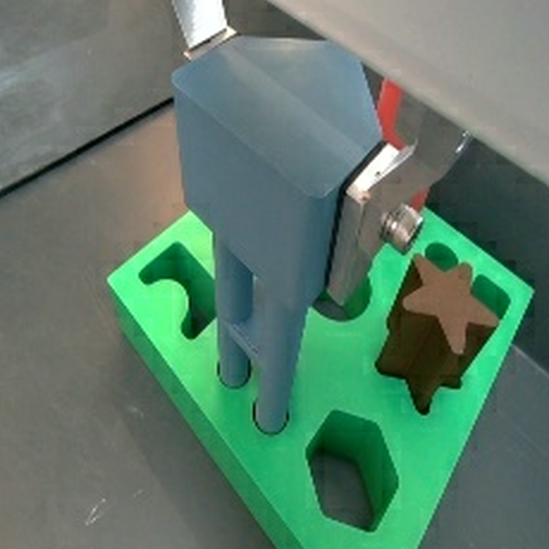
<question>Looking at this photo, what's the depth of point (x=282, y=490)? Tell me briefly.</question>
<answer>Point (x=282, y=490) appears at a camera distance of 8.0 in.</answer>
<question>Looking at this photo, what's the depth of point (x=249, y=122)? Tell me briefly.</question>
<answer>Point (x=249, y=122) appears at a camera distance of 4.7 in.</answer>
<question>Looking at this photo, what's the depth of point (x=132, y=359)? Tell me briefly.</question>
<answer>Point (x=132, y=359) appears at a camera distance of 11.3 in.</answer>
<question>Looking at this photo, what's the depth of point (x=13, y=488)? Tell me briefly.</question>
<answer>Point (x=13, y=488) appears at a camera distance of 9.2 in.</answer>
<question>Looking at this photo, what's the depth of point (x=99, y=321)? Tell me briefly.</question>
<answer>Point (x=99, y=321) appears at a camera distance of 11.9 in.</answer>
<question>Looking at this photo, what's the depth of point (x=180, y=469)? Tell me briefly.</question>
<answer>Point (x=180, y=469) appears at a camera distance of 9.9 in.</answer>
